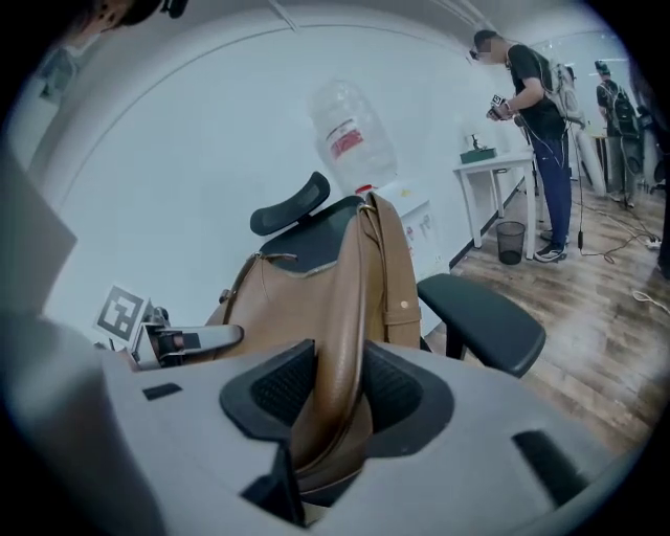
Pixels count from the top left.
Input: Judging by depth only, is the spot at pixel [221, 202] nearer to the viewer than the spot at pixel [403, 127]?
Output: yes
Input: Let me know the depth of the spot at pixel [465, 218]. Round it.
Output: roughly 111 cm
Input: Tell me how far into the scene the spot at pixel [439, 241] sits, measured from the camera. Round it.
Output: roughly 70 cm
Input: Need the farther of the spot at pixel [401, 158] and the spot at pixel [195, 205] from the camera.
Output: the spot at pixel [401, 158]
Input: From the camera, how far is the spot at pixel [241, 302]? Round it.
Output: roughly 20 cm
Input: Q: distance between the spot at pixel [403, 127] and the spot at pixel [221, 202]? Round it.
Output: roughly 114 cm
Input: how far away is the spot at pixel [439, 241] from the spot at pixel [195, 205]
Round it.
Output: roughly 120 cm
